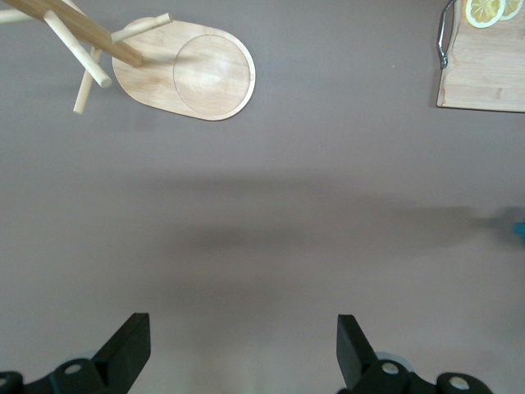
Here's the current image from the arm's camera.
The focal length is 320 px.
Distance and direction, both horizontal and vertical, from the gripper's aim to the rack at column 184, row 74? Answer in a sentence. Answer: Aiming the tool tip at the rack at column 184, row 74 without moving forward requires 11.5 centimetres left and 22.8 centimetres up.
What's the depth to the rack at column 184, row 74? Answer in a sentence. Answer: Seen from the camera, the rack at column 184, row 74 lies at a depth of 49.1 centimetres.
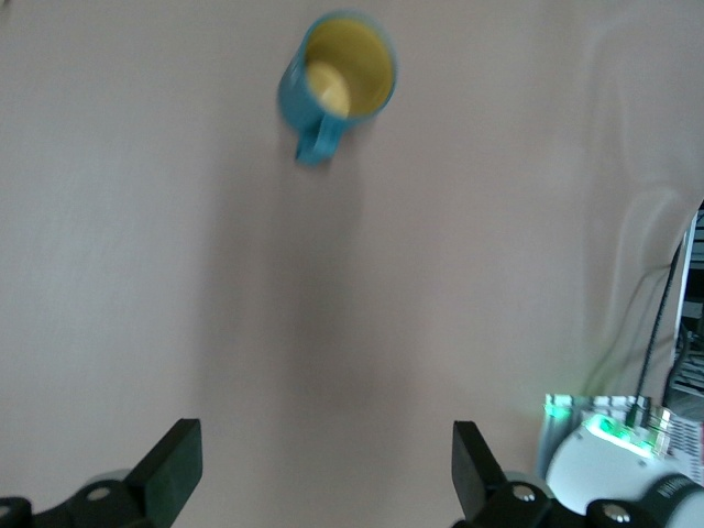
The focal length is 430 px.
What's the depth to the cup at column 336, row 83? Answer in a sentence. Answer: Seen from the camera, the cup at column 336, row 83 lies at a depth of 40.2 centimetres.
